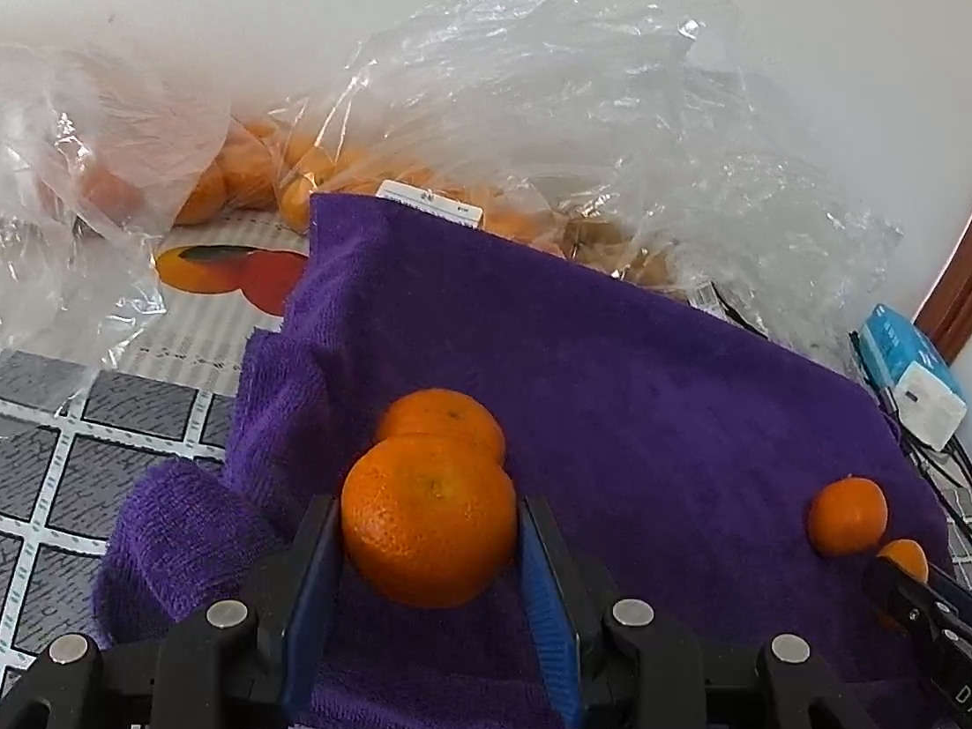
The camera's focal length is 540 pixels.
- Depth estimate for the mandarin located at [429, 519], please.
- I'd say 10.5 centimetres.
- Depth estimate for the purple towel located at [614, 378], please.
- I'd say 25.3 centimetres.
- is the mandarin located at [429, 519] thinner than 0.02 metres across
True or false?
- False.
